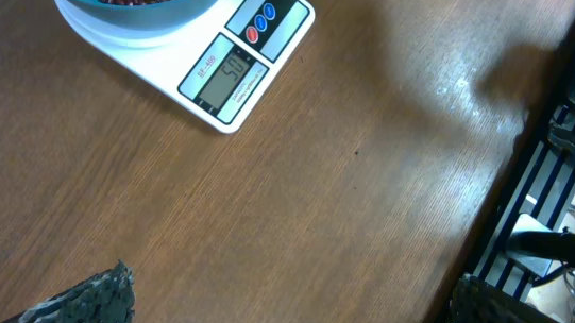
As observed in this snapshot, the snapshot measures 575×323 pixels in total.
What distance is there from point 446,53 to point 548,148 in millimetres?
144

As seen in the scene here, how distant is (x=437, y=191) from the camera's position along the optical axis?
0.345 metres

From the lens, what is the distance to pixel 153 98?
32.5cm

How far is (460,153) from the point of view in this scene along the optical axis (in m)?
0.354

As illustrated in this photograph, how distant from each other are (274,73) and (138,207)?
0.569 feet

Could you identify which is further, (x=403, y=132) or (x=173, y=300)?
(x=403, y=132)

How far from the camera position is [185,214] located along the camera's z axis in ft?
1.027

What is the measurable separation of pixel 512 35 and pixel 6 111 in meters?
0.516

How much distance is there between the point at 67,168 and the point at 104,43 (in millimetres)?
114

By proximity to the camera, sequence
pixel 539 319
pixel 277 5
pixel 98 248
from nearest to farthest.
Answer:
pixel 539 319, pixel 98 248, pixel 277 5

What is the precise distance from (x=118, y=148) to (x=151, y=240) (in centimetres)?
8.8

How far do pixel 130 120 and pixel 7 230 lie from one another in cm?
13.5

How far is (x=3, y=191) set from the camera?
299 mm

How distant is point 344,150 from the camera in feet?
1.112

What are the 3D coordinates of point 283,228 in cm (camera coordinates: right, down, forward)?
(-0.4, 6.3, 32.1)

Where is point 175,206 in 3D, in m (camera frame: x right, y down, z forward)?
(-0.100, 0.041, 0.313)

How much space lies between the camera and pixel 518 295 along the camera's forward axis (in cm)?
32.4

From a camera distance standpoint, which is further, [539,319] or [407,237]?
[407,237]

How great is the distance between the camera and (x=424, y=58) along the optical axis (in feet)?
1.193

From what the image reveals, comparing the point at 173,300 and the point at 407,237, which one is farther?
the point at 407,237

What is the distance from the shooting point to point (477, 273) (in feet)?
1.047

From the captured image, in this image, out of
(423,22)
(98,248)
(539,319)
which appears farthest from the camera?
(423,22)

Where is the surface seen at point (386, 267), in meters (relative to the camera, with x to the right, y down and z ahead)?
(0.096, 0.102, 0.328)
